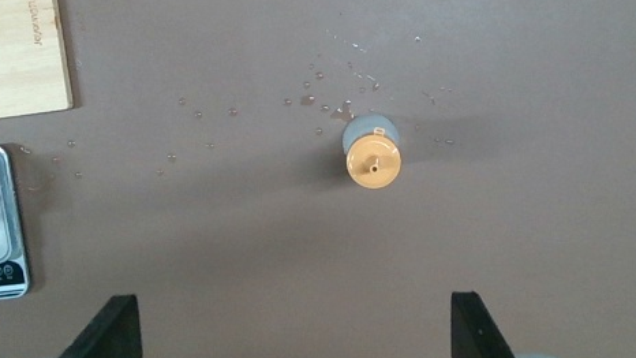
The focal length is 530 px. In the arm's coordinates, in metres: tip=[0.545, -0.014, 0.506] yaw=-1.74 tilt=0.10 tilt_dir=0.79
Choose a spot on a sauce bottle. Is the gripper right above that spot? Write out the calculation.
Sauce bottle: at (370, 155)
Spot straight below the gripper: (352, 133)
Error right in the picture ≈ 0.023 m
Error up in the picture ≈ -0.008 m
Picture right, in the arm's axes = (cos(yaw), sin(yaw)) = (cos(-1.74), sin(-1.74)) = (-0.168, -0.986)
Picture up, in the arm's axes = (-sin(yaw), cos(yaw)) = (0.986, -0.168)
Move = error right × picture right + error up × picture up = 0.023 × (-0.168, -0.986) + (-0.008) × (0.986, -0.168) = (-0.012, -0.021) m
New position = tip + move = (0.545, -0.014) + (-0.012, -0.021) = (0.533, -0.035) m
Length of the move = √((-0.012)² + (-0.021)²) = 0.024 m
Lined up (within 0.02 m)? 0.024 ≥ 0.02, so no
